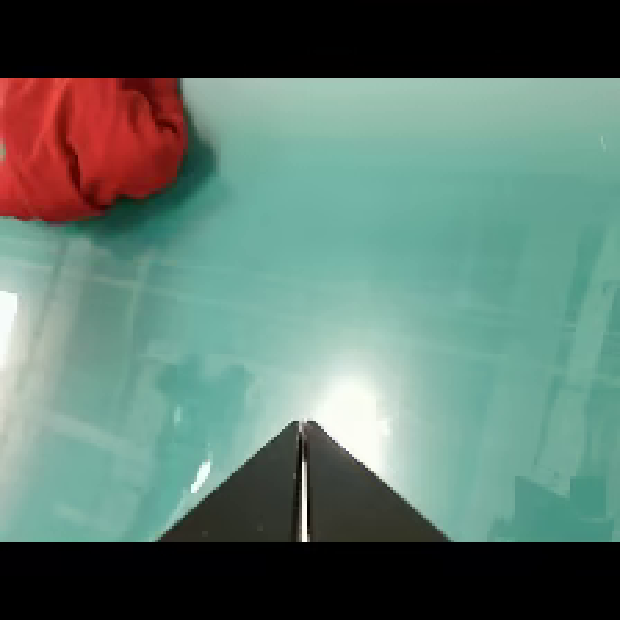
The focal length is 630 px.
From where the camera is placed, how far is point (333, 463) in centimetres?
14.1

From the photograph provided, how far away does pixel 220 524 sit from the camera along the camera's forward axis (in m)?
0.109

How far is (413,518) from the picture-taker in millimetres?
115

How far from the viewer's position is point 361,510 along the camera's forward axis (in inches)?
4.60

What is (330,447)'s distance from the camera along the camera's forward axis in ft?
0.496
